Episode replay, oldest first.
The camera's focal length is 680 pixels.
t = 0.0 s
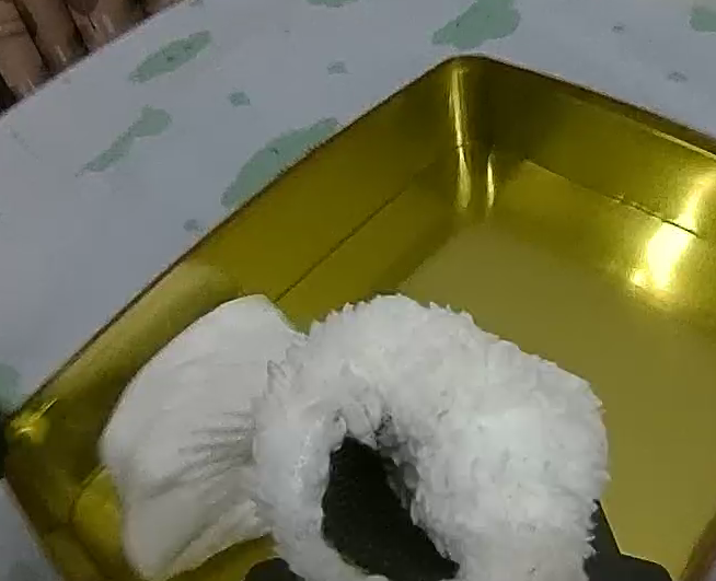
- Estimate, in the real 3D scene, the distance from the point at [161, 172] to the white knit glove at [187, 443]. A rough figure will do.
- 191 millimeters
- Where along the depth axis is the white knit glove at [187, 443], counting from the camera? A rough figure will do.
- 181 millimeters
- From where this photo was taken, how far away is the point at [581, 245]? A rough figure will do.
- 250 millimeters
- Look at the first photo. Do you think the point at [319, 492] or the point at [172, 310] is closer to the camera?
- the point at [319, 492]
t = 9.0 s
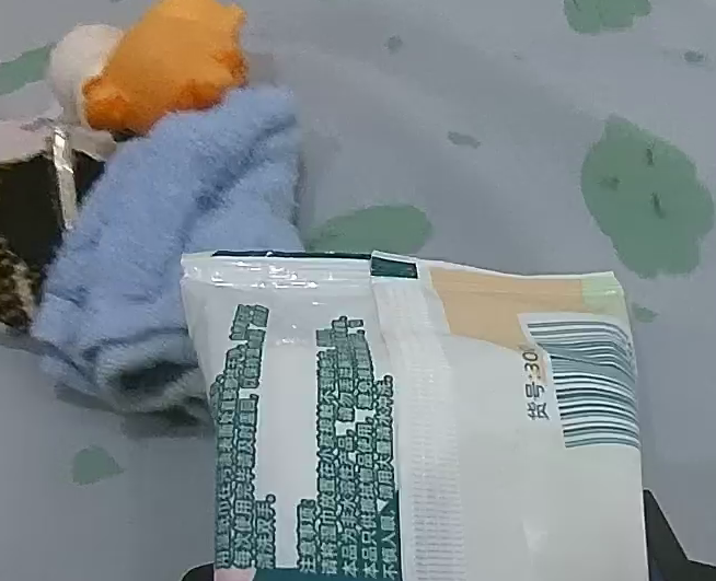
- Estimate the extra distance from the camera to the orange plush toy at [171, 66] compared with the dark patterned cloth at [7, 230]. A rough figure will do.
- 32 millimeters
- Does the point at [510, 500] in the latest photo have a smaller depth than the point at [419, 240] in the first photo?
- yep
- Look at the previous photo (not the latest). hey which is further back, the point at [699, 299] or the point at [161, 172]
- the point at [161, 172]
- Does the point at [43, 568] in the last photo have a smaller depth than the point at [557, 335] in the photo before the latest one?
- yep
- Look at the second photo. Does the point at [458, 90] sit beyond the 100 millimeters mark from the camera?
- yep
